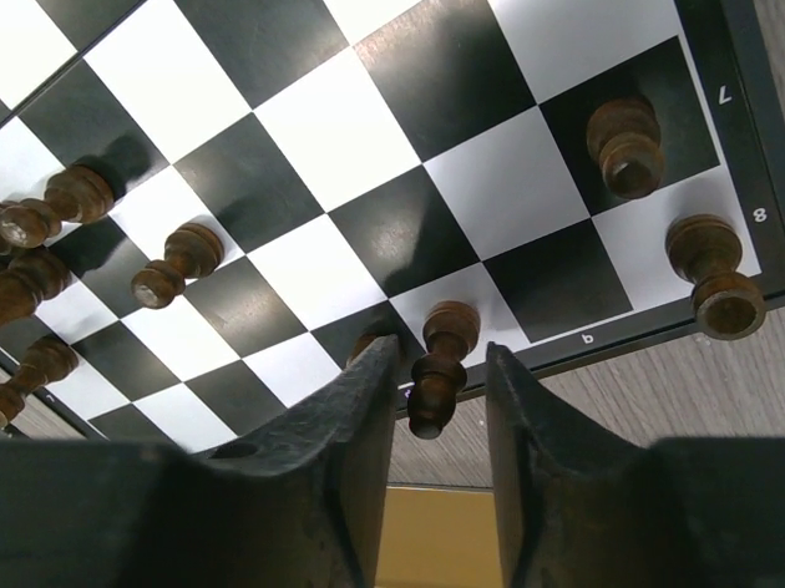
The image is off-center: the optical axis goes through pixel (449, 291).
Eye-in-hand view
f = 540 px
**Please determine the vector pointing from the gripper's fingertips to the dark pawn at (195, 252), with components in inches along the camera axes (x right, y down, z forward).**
(-2.8, -1.1, 0.2)

